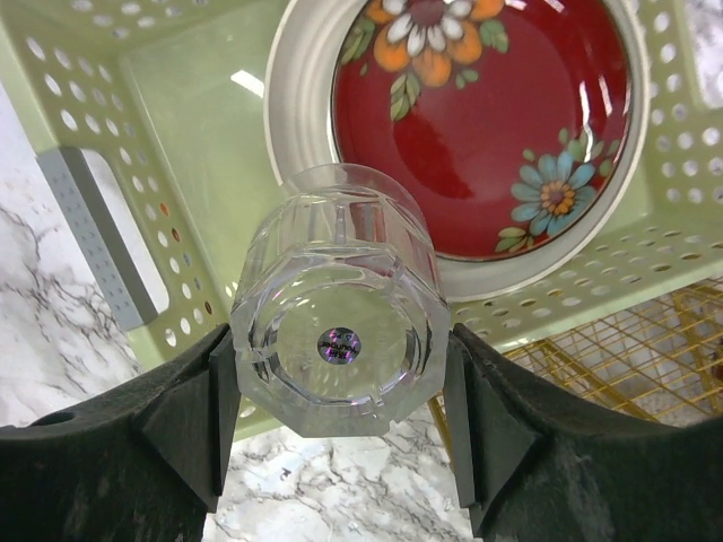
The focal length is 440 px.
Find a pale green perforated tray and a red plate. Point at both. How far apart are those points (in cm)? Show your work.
Pale green perforated tray: pixel (151, 84), depth ≈ 24.9 cm
Red plate: pixel (490, 104), depth ≈ 23.9 cm
Offset across the image ≈ 19.0 cm
Depth offset = 24.9 - 23.9 = 1.0 cm
Distance = √(offset across the image² + depth offset²) = √(19.0² + 1.0²) = 19.0 cm
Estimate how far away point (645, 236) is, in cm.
24.6
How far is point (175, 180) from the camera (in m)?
0.26
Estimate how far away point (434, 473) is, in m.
0.30
